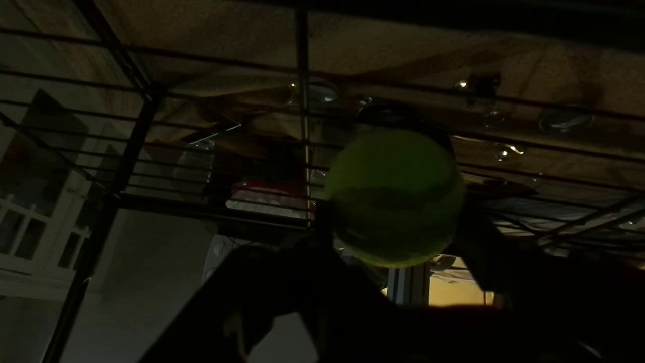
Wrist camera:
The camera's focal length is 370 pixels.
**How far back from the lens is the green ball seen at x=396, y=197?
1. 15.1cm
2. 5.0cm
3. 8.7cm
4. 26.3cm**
1

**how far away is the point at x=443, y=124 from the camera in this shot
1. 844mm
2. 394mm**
2

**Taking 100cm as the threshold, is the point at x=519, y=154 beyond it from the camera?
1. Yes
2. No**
2

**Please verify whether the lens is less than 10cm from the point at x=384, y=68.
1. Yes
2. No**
2

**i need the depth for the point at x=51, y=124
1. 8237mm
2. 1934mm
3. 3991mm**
2

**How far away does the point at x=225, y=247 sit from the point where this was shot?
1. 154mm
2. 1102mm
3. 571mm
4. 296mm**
2

